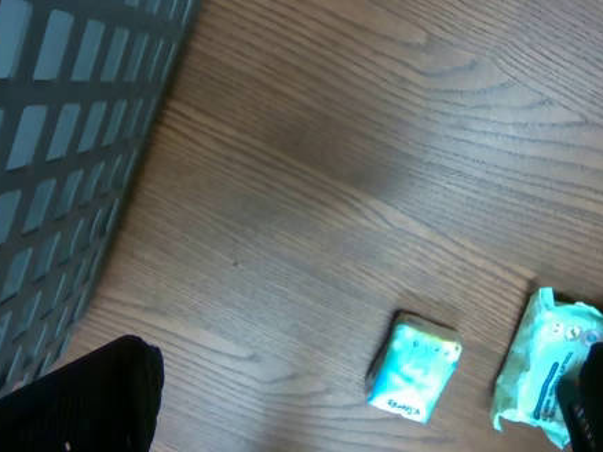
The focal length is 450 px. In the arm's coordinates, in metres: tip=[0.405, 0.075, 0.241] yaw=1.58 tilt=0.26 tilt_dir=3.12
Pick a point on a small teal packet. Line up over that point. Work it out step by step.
Small teal packet: pixel (562, 328)
Where the gripper would land: (363, 185)
Offset right in the image ~ 0.151 m
Offset up in the image ~ -0.103 m
Image right, in the arm's axes = (cos(yaw), sin(yaw)) = (cos(1.58), sin(1.58)) = (-0.009, 1.000)
Image up, in the arm's axes = (-sin(yaw), cos(yaw)) = (-1.000, -0.009)
Move = offset right * image right + offset up * image up = 0.151 * (-0.009, 1.000) + (-0.103) * (-1.000, -0.009) = (0.102, 0.152) m
New position = tip + move = (0.405, 0.075) + (0.102, 0.152) = (0.507, 0.227) m
Length of the move = sqrt(0.102**2 + 0.152**2) = 0.183 m
Lined up to begin with (within 0.02 m)? 0.183 >= 0.02, so no
